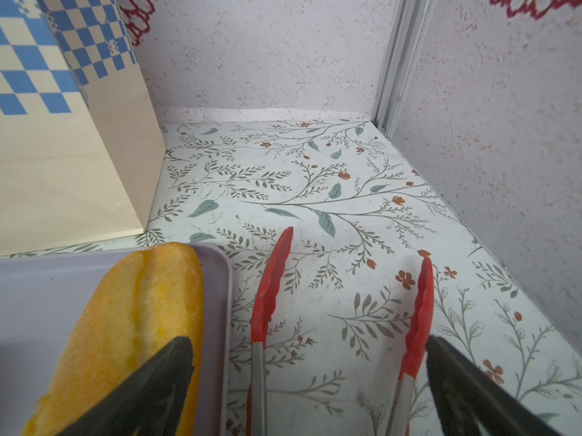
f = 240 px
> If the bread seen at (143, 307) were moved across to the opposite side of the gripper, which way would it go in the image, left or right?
Right.
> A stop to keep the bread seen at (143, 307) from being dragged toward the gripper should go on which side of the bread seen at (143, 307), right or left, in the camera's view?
Right.
